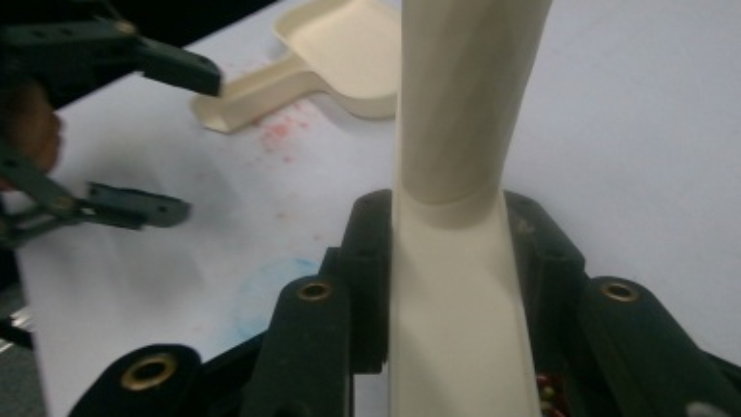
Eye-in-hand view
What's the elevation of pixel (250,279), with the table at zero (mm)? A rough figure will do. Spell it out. Zero millimetres
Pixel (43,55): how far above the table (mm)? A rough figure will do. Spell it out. Ninety-seven millimetres
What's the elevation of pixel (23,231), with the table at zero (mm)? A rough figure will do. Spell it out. Sixty-one millimetres
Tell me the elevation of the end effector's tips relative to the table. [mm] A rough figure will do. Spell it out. Seventy-seven millimetres
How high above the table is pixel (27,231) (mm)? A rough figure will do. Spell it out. Sixty-one millimetres
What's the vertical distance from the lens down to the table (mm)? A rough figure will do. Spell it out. One hundred sixty-nine millimetres
